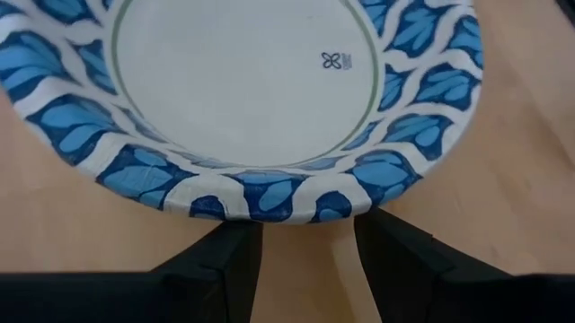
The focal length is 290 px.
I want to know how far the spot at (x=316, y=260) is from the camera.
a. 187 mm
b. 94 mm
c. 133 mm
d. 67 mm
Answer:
c
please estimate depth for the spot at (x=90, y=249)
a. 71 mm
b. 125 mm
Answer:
b
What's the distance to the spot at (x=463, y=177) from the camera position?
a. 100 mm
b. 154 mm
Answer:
b
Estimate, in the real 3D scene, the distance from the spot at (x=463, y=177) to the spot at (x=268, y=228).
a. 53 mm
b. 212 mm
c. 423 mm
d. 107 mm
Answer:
d
